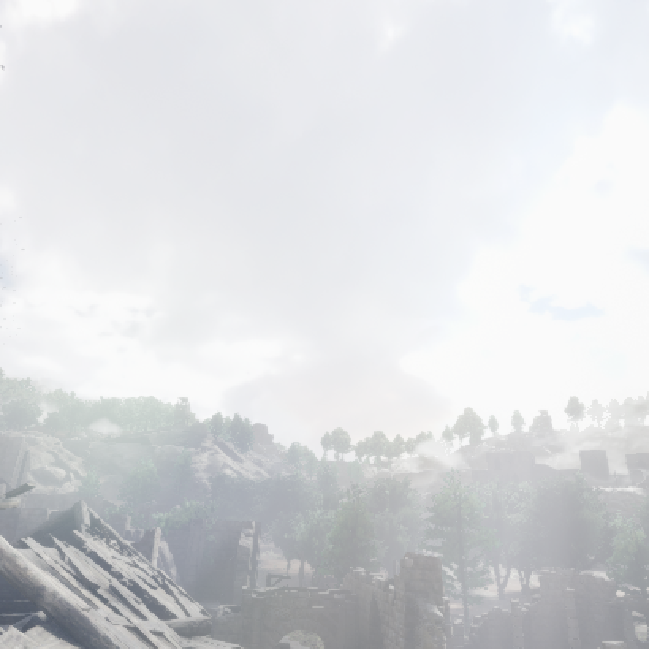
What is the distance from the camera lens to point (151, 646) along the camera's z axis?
1035cm

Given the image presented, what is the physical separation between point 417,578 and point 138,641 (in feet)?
35.1

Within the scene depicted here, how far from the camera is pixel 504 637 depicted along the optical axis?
30.8m

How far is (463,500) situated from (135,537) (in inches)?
1079

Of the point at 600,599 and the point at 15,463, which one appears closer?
the point at 600,599

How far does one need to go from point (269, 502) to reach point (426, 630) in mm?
62089

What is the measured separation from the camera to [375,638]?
22.1 metres

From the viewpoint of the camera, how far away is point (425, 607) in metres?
17.1

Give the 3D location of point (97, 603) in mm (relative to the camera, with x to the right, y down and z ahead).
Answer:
(-4746, 5871, 10299)

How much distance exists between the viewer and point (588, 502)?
167ft

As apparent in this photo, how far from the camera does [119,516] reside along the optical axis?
37349mm

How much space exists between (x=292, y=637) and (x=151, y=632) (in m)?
29.1

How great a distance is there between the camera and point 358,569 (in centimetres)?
2649

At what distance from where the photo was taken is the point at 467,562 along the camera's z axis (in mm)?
40305

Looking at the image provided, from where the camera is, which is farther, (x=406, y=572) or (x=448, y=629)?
(x=448, y=629)

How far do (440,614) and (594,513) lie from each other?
41.0 meters

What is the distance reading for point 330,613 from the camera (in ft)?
79.7

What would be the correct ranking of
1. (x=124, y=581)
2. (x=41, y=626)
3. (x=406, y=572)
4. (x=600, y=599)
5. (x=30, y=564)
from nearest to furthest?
(x=41, y=626)
(x=30, y=564)
(x=124, y=581)
(x=406, y=572)
(x=600, y=599)

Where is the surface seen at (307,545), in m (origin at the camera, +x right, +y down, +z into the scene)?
(-1.94, 24.53, 55.17)

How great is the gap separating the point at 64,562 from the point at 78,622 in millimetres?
2553

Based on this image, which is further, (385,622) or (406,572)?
(385,622)

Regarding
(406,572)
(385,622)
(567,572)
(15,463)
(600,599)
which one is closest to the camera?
(406,572)

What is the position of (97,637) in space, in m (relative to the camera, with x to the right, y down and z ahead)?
(-4.12, 5.69, 8.92)
